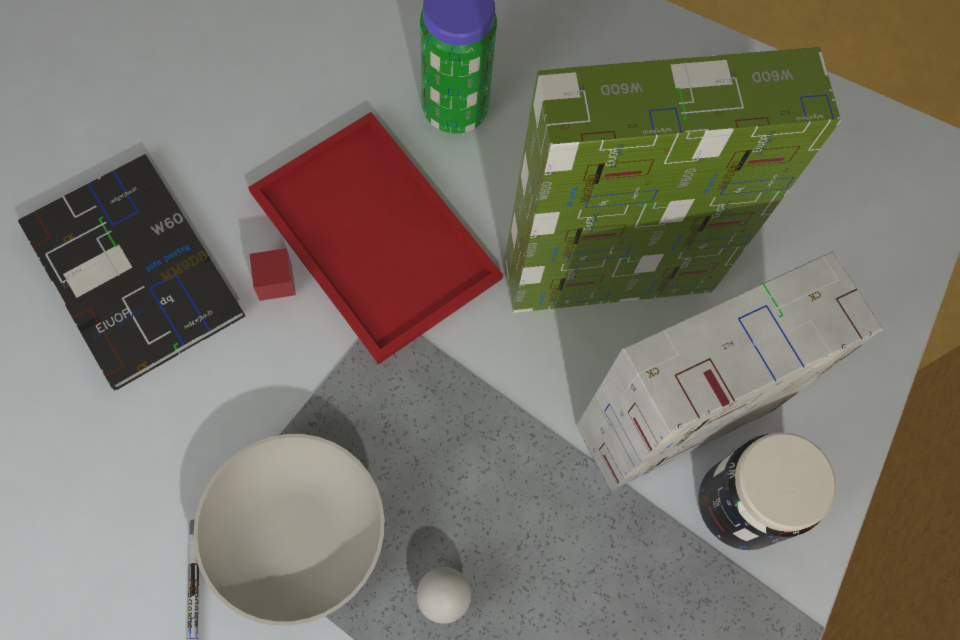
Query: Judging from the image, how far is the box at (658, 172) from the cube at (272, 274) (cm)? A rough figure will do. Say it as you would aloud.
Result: thirty-six centimetres
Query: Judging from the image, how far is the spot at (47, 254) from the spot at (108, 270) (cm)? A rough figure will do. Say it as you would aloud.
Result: six centimetres
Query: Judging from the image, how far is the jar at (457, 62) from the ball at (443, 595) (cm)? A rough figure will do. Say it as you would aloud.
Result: forty-three centimetres
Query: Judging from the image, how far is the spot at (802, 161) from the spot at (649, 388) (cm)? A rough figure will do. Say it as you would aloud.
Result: nineteen centimetres
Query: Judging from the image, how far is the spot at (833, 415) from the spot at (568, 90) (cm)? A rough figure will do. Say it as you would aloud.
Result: forty-two centimetres
